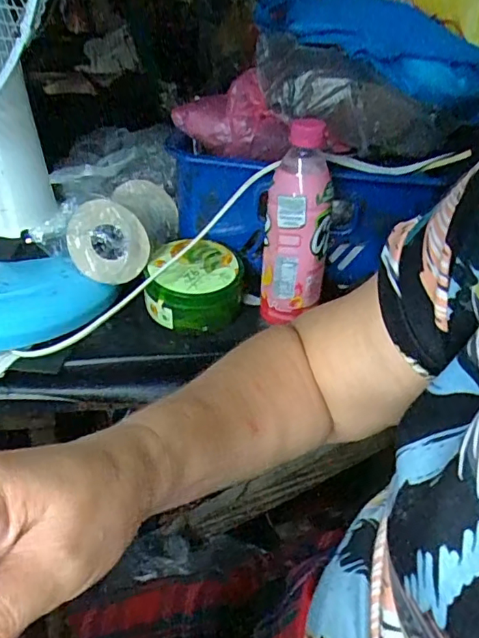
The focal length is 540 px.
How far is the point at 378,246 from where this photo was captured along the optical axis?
59.2 centimetres

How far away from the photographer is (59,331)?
0.526 metres

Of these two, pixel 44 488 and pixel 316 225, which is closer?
pixel 44 488

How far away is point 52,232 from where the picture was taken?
543 mm

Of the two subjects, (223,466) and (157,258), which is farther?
(157,258)

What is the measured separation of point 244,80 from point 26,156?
250mm

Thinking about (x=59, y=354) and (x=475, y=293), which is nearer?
(x=475, y=293)

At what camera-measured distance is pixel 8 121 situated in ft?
1.795

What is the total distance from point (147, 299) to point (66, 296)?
81 mm

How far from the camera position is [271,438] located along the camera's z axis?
31.5cm

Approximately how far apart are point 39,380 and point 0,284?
10.2 centimetres

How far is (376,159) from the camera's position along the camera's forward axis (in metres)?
0.565

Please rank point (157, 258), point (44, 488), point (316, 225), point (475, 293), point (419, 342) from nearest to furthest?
1. point (44, 488)
2. point (475, 293)
3. point (419, 342)
4. point (316, 225)
5. point (157, 258)

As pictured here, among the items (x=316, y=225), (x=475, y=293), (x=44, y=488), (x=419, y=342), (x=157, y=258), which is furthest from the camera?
(x=157, y=258)

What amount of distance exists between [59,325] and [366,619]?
37.6 centimetres

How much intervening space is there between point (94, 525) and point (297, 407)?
17.7 cm

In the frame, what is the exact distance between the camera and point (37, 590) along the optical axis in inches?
6.26

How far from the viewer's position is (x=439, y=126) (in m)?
0.540

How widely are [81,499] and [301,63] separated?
1.605 feet

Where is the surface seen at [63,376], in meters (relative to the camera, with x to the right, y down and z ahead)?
(-0.172, 0.056, 0.525)

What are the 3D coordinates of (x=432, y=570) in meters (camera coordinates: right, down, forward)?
(0.080, 0.104, 0.224)

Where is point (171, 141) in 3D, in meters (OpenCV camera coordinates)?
(-0.080, -0.207, 0.622)

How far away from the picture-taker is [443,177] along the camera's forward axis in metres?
0.554
